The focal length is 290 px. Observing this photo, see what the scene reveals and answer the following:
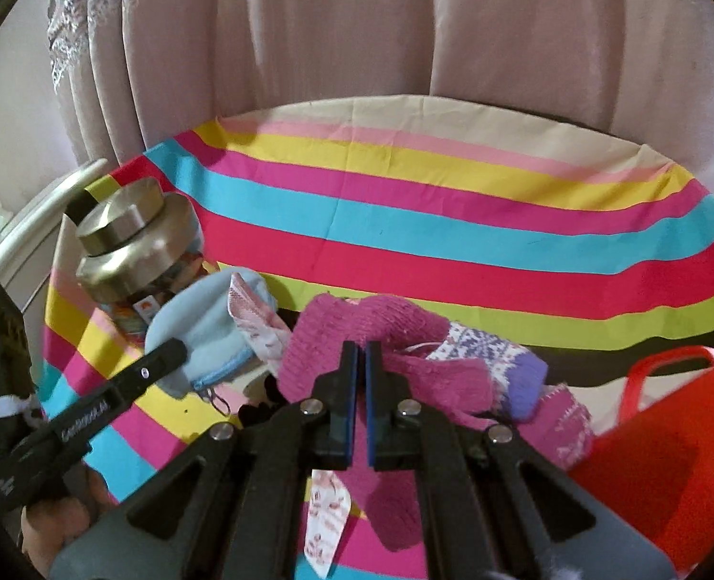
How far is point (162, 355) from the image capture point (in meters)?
0.152

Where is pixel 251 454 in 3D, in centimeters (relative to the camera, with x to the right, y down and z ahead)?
(-2.8, 4.4, 6.6)

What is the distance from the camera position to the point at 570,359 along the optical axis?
0.747 feet

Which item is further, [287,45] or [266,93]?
[266,93]

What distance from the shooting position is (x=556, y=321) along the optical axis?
0.854ft

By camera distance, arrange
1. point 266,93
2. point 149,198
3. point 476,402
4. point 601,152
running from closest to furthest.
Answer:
point 476,402, point 149,198, point 601,152, point 266,93

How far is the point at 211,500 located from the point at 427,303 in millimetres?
277

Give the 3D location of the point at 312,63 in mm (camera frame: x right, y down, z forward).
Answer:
(-65, -318, 324)

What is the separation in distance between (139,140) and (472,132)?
522mm

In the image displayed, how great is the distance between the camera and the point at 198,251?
0.247 metres

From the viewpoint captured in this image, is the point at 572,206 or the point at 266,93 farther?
the point at 266,93

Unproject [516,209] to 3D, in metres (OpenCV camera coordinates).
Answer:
(0.217, -0.107, 0.346)

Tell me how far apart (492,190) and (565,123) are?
157mm

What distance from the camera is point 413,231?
1.196 ft

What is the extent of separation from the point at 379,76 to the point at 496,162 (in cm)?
20.3

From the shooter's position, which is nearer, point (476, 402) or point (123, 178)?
point (476, 402)

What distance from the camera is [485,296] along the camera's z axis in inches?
11.77

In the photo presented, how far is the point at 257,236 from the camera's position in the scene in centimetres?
38.1

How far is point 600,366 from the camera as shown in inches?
8.33

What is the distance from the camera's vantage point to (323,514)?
16.1cm

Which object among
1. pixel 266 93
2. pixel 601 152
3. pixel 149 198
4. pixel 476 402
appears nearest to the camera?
pixel 476 402

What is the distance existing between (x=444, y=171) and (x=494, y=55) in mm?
183

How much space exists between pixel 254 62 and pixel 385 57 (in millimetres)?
196
